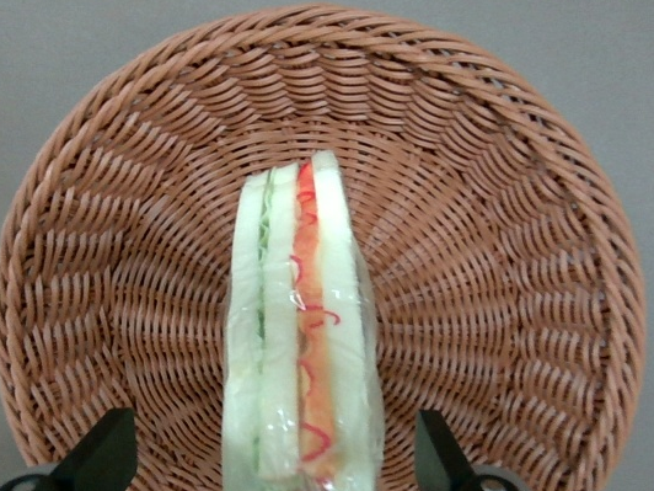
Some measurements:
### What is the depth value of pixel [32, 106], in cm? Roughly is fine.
26 centimetres.

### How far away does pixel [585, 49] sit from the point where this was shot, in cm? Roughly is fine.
25 centimetres.

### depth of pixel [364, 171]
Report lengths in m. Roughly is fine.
0.24 metres.

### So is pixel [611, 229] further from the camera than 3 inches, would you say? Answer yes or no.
Yes.

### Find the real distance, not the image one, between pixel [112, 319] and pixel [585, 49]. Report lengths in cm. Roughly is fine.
29 centimetres.

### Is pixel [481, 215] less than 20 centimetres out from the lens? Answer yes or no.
No.

